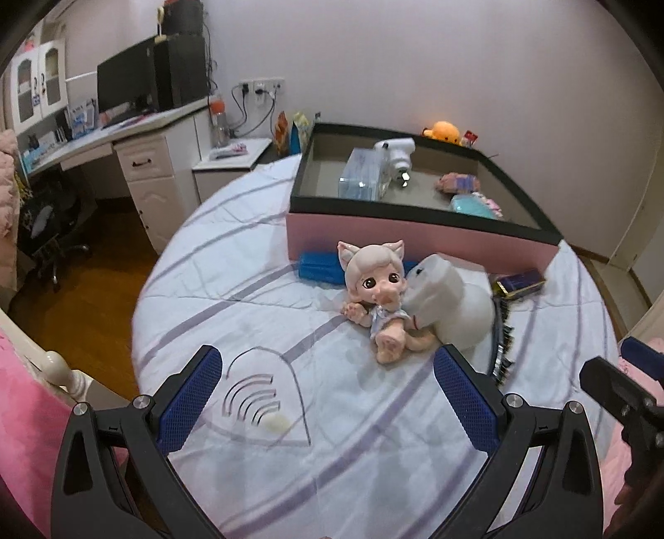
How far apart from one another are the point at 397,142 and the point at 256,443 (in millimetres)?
348

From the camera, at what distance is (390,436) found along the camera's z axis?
0.12m

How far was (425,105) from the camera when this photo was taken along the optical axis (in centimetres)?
104.2

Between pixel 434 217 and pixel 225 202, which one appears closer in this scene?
pixel 434 217

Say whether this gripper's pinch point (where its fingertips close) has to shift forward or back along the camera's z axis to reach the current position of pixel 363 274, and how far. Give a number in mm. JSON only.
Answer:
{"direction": "forward", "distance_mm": 25}

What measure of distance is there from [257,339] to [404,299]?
95 mm

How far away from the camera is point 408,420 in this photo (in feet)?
0.40

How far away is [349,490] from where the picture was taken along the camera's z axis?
9.5 centimetres

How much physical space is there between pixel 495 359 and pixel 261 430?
0.16 m

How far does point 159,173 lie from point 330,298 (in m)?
1.05

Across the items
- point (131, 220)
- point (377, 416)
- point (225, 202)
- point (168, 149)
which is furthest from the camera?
point (131, 220)

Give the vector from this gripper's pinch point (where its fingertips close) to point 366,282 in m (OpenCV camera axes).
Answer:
(0.025, -0.029, 0.025)

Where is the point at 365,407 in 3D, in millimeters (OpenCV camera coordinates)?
(22, 76, 129)

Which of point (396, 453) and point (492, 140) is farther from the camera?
point (492, 140)

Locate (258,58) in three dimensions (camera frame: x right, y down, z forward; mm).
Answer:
(-337, -1073, 907)

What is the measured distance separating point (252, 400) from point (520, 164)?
1.80 m

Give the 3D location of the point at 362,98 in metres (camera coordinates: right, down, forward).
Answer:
(0.186, -0.877, 1.056)

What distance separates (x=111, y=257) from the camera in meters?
1.16

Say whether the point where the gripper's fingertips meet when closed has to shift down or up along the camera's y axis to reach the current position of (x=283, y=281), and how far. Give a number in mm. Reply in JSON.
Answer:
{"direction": "up", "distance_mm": 28}

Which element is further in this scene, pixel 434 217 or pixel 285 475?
pixel 434 217

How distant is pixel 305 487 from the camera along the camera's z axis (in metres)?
0.10

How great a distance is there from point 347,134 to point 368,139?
3.2 cm

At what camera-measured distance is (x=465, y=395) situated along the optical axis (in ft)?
0.25

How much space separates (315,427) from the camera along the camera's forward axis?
11.9 centimetres

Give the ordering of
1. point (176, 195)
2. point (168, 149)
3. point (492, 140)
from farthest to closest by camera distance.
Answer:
point (492, 140) → point (176, 195) → point (168, 149)

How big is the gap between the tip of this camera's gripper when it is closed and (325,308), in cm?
4.7

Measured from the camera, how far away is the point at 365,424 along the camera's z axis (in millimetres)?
121
